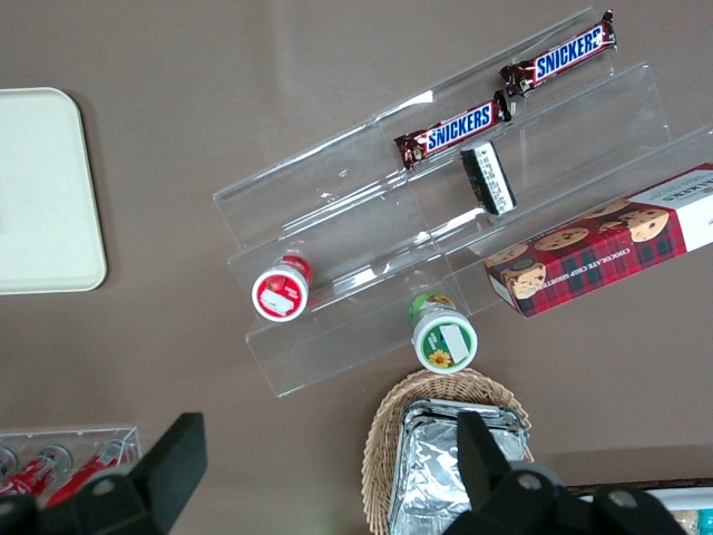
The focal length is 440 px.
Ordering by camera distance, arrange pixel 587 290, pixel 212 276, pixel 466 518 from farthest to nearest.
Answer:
pixel 212 276
pixel 587 290
pixel 466 518

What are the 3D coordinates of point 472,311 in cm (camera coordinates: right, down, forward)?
(12.6, 5.4, 50.7)

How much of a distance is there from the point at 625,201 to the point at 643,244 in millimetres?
113

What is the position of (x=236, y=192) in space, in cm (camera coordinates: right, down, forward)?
(-16.0, -9.1, 55.9)

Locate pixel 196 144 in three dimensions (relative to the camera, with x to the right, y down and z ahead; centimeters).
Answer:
(-20.7, -14.9, 55.2)

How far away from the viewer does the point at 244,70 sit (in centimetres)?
53.5

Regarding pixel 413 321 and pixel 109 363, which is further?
pixel 109 363

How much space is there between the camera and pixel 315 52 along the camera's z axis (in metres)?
0.530

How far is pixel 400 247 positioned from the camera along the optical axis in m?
0.576

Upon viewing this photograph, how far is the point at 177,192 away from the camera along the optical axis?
1.856 ft

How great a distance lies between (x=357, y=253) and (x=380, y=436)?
254 mm

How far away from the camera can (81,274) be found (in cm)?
59.0

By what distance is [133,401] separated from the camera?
0.640 metres

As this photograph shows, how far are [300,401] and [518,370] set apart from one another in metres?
0.311

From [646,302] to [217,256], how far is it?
575mm

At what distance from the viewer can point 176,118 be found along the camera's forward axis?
0.545 meters

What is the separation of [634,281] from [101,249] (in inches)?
27.60

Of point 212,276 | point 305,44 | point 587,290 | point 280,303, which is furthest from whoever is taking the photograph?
point 212,276

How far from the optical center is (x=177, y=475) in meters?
0.120

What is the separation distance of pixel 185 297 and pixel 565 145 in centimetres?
53.0

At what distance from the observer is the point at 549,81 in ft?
1.710

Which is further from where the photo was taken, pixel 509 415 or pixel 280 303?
pixel 509 415

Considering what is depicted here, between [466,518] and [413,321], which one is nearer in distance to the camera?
[466,518]
